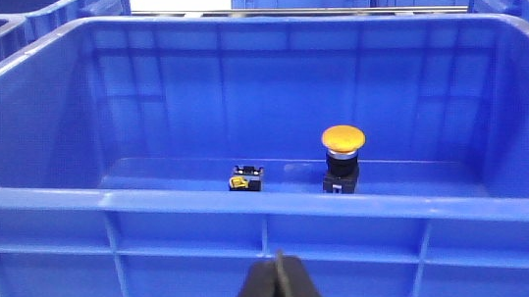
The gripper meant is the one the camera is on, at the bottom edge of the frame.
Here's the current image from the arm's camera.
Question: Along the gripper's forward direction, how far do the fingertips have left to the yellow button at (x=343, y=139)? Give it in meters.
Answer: 0.316 m

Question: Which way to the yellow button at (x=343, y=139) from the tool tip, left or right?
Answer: Right

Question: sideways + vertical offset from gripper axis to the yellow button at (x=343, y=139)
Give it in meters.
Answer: 0.063 m to the right / 0.061 m down

